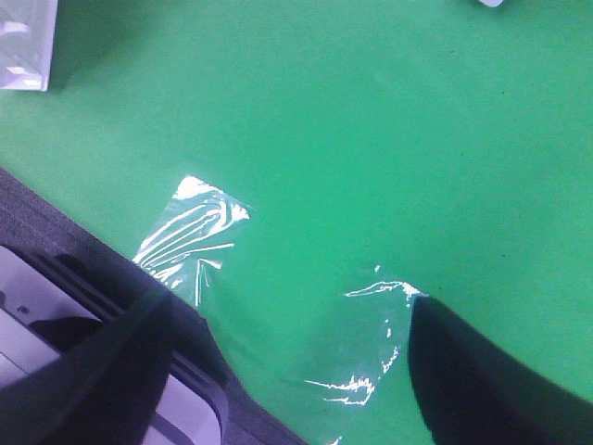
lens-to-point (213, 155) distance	35.3 cm
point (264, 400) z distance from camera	32.8 cm
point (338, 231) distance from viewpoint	34.6 cm
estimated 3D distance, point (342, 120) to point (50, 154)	22.3 cm
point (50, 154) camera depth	35.4 cm
